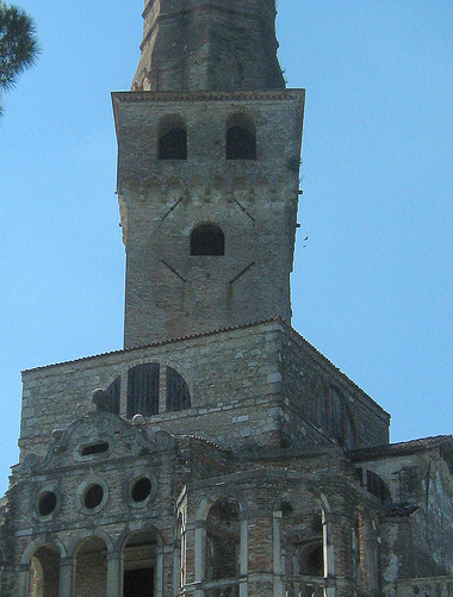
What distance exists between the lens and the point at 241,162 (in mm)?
41980

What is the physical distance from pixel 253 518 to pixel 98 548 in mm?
7231

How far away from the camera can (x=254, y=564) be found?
85.4 ft

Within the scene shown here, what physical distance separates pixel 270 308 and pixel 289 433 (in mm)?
6716

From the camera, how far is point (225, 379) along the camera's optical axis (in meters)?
35.3

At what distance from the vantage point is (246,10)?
45.9 meters

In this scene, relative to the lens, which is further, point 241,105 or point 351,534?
point 241,105

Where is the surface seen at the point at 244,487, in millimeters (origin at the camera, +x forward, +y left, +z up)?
(26823, -400, -4028)

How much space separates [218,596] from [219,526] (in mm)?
2405

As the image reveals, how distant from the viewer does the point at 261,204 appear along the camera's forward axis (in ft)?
137

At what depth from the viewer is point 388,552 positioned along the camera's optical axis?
98.6 feet

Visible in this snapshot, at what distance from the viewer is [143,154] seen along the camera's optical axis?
140 ft

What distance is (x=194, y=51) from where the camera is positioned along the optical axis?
44845 mm

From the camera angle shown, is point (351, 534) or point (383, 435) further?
point (383, 435)

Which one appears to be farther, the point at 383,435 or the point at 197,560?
the point at 383,435

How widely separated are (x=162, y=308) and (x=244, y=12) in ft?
39.2

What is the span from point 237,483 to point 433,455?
8.89 m

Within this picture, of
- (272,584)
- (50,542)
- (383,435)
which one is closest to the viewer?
(272,584)

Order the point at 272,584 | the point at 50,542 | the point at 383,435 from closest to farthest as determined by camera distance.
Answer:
the point at 272,584
the point at 50,542
the point at 383,435

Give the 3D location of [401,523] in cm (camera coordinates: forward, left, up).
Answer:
(3099, -428, -552)

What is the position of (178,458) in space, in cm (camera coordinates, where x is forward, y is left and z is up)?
(3032, 116, -384)

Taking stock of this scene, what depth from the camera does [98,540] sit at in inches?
1248

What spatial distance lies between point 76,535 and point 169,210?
14177mm
